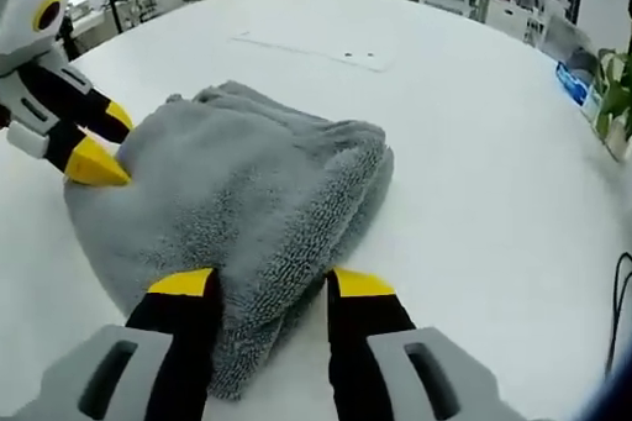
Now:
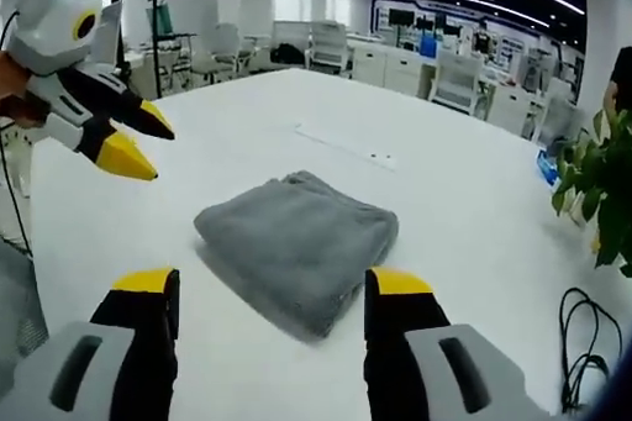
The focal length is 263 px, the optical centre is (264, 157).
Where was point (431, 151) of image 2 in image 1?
[429, 49]
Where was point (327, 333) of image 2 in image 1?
[250, 379]
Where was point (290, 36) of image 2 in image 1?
out of view
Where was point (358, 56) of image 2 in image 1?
out of view
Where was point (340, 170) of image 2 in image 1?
[297, 77]
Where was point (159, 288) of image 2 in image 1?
on the gripper
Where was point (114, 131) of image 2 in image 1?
moved
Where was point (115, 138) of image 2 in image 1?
moved
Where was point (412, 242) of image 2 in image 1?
[420, 182]
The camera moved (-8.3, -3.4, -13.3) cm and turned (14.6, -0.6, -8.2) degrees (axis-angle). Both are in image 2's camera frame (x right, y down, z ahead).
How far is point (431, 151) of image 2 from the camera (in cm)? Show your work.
Same point in image 1: (429, 49)
Lens distortion: too large to triangulate
Depth ≈ 51.6 cm
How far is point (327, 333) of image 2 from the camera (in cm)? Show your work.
Same point in image 1: (250, 379)
Lens distortion: too large to triangulate
Depth ≈ 19.9 cm
